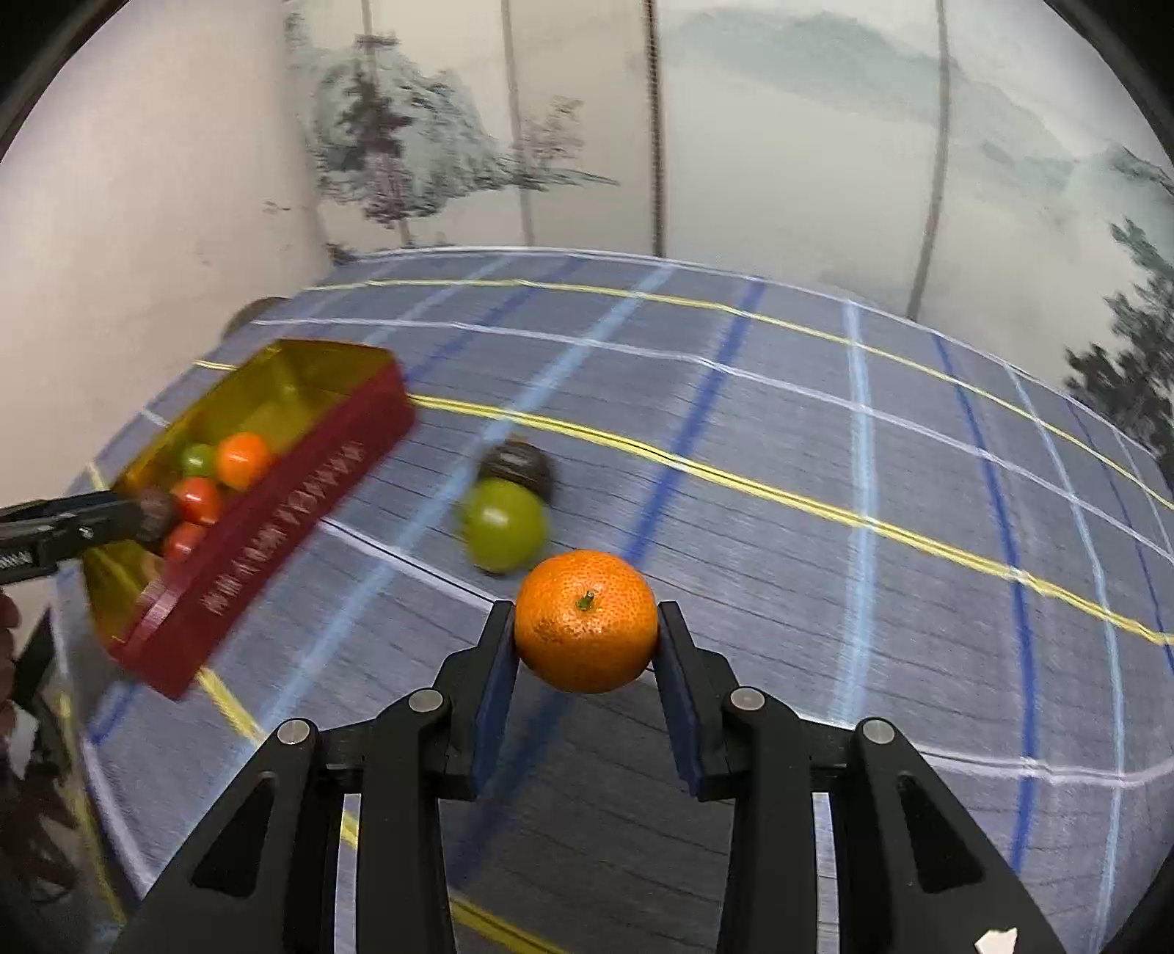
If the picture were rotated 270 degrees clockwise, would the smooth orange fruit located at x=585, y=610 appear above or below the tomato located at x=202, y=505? Above
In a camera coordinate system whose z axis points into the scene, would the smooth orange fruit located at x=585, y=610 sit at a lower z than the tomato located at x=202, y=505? Yes
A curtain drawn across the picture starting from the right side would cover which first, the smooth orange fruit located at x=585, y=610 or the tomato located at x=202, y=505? The smooth orange fruit
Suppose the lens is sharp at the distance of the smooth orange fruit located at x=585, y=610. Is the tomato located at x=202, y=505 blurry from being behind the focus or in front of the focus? Behind the focus
